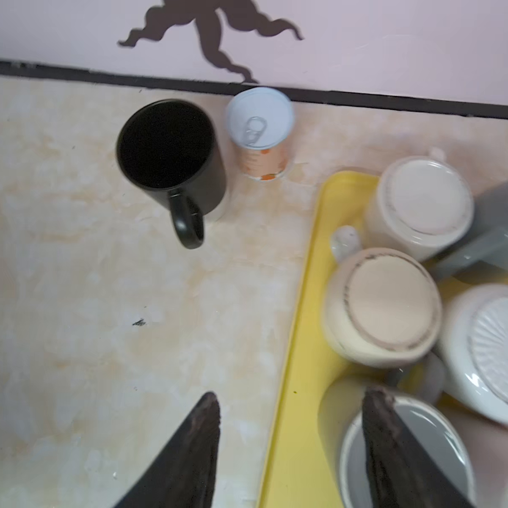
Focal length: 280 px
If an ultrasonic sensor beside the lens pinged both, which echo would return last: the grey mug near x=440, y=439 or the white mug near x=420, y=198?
the white mug
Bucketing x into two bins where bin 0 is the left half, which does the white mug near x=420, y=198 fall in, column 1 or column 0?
column 1
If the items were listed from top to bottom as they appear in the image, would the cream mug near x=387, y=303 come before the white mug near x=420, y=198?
no
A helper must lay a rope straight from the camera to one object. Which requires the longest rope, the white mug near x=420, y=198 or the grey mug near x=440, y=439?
the white mug
